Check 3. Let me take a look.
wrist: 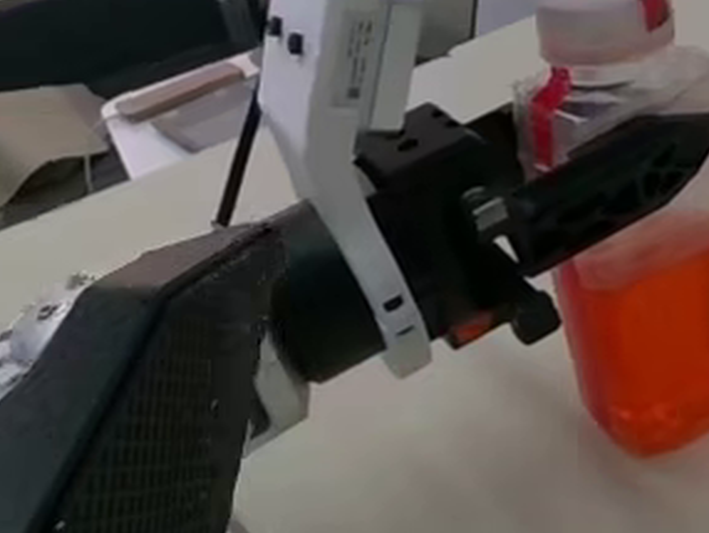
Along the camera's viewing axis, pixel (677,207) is 27.6 centimeters out.
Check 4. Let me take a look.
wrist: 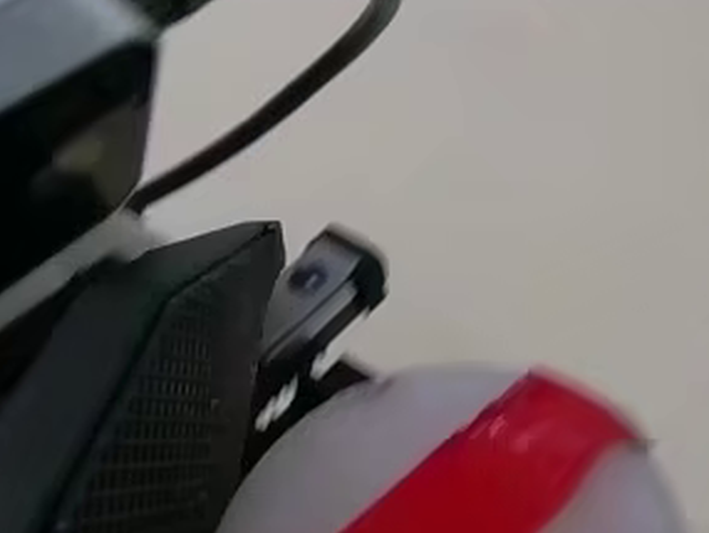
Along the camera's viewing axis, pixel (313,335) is 14.8 centimeters out.
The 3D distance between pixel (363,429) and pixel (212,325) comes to 2.0 centimeters.
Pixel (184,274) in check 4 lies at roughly 8.5 centimeters from the camera.
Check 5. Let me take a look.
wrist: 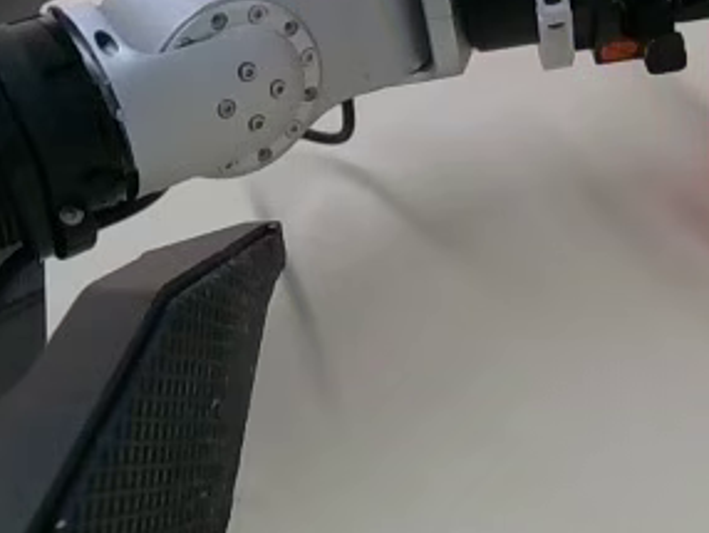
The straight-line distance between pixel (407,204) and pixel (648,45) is 13.3 centimeters.
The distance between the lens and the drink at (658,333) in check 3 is 30.0 centimeters.
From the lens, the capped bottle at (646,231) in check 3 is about 27.9 centimeters away.
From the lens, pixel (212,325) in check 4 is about 8.7 centimeters away.
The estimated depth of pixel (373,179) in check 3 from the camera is 25.7 centimeters.
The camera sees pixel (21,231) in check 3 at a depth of 67.2 centimeters.
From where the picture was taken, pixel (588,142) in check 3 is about 26.2 centimeters away.
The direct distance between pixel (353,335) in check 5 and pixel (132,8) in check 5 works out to 13.5 centimeters.
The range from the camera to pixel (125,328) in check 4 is 7.7 centimeters.
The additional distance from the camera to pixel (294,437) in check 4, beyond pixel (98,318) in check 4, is 2.2 centimeters.
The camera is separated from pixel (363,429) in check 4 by 9.8 centimeters.
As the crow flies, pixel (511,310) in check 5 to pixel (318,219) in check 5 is 9.9 centimeters.
